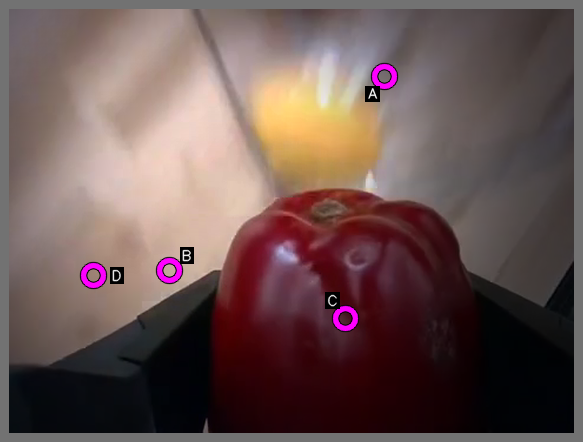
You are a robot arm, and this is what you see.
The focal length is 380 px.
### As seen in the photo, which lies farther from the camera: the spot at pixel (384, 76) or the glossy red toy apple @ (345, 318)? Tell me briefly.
The spot at pixel (384, 76).

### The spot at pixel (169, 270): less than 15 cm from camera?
No.

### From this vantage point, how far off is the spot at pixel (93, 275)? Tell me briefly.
24.3 cm from the camera.

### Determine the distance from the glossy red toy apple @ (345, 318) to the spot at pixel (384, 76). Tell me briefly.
~25.3 cm

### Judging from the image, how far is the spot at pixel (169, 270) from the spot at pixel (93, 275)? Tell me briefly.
Estimated: 4.6 cm.

